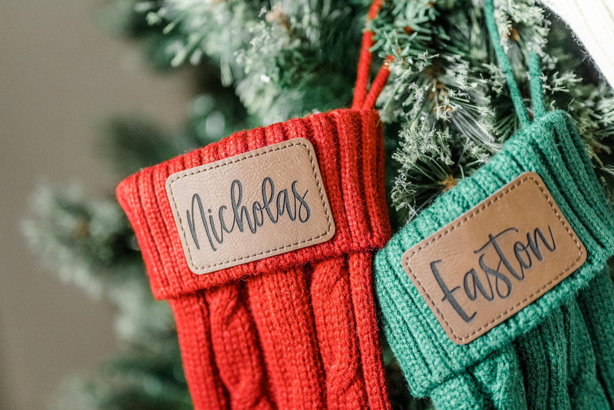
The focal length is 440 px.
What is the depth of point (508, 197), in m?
0.225
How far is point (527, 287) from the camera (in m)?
0.225
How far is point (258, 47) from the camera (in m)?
0.298
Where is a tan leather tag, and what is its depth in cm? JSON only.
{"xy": [495, 259], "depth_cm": 22.6}
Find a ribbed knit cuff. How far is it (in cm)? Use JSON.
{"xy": [337, 177], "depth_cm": 24.7}
